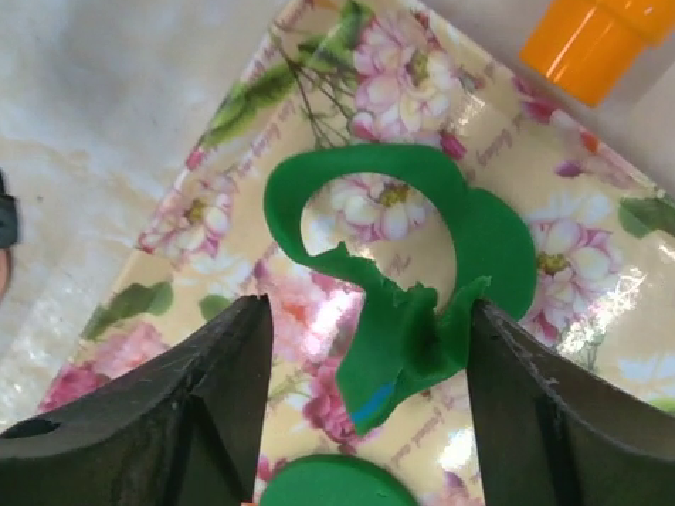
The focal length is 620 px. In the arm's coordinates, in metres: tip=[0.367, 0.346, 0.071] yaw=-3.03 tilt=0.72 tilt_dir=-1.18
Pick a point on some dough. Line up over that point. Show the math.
Dough: pixel (403, 333)
Spot straight below the gripper: (402, 262)
Offset right in the image: about 0.005 m
Offset up in the image: about -0.015 m
Image right, in the arm's axes = (cos(yaw), sin(yaw)) = (cos(-3.03), sin(-3.03)) = (-0.994, -0.111)
Image up, in the arm's axes = (-sin(yaw), cos(yaw)) = (0.111, -0.994)
Move = offset right * image right + offset up * image up = 0.005 * (-0.994, -0.111) + (-0.015) * (0.111, -0.994) = (-0.007, 0.014) m
Target = tip + move = (0.367, 0.346) + (-0.007, 0.014) = (0.360, 0.360) m
Distance to move = sqrt((-0.007)^2 + 0.014^2) = 0.016 m
Already lined up (within 0.02 m)? 0.016 < 0.02, so yes
